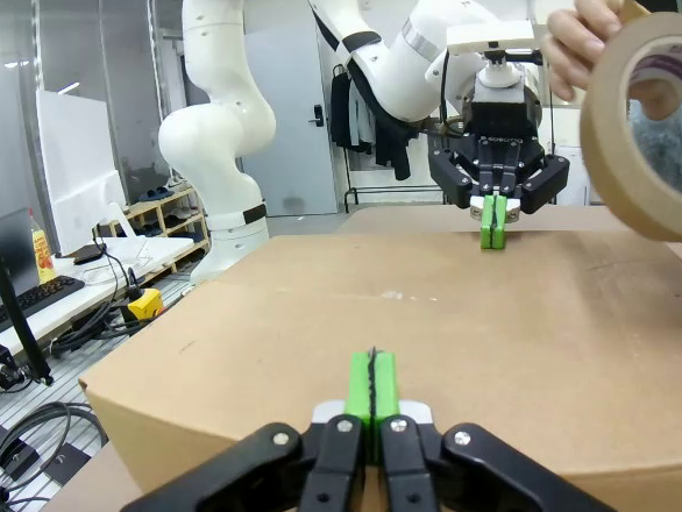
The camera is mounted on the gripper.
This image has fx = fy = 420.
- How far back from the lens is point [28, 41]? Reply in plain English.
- The depth of point [28, 41] is 190.9 cm.
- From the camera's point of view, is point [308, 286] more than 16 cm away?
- yes
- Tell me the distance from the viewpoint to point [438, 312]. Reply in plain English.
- The camera's distance to point [438, 312] comes out to 22.1 cm.
